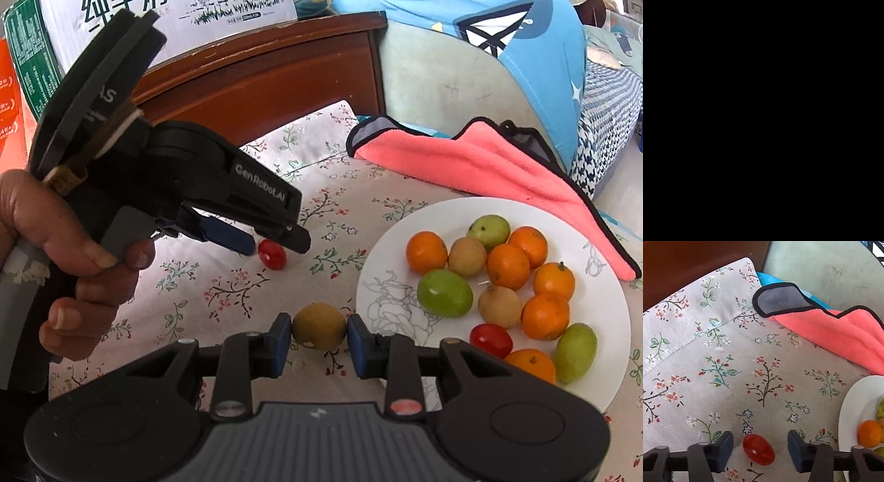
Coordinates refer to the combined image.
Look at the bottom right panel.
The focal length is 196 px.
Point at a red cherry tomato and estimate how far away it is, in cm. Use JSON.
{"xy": [759, 449], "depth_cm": 15.4}
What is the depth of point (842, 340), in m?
0.248
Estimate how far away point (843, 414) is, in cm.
19.3
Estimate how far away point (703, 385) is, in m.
0.187
